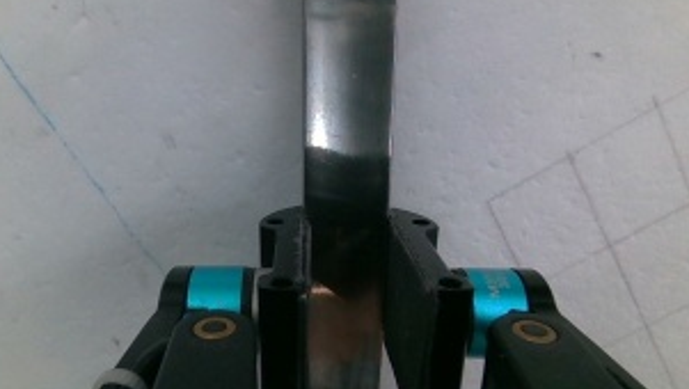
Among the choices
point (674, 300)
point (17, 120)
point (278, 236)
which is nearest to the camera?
point (278, 236)

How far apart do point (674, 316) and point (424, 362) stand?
0.086 meters

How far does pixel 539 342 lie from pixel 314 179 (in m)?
0.042

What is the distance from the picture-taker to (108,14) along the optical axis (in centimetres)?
10.1

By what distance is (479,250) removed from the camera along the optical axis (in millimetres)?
119

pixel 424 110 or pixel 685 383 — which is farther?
pixel 685 383

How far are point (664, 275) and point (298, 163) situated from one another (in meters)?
0.091

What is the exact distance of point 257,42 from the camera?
0.105m

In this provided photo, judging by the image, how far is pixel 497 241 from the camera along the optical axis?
119mm

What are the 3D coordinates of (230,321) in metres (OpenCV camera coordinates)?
(-0.017, 0.019, 0.071)

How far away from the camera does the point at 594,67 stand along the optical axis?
0.111m

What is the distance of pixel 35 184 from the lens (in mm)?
108

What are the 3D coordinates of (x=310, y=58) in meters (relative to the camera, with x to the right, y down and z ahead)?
(-0.006, -0.022, 0.081)

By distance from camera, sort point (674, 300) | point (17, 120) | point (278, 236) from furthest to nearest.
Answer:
1. point (674, 300)
2. point (17, 120)
3. point (278, 236)

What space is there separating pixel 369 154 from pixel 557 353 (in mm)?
40

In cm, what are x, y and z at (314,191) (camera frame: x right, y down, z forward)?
(-0.5, 0.0, 8.5)

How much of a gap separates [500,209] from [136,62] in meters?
0.087

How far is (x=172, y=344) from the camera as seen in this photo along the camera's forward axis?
6.4cm

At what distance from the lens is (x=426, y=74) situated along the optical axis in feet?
0.357

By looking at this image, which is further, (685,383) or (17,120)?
(685,383)

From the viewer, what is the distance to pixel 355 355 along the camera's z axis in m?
0.092

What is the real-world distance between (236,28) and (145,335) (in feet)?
0.212

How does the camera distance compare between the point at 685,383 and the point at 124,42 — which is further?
the point at 685,383
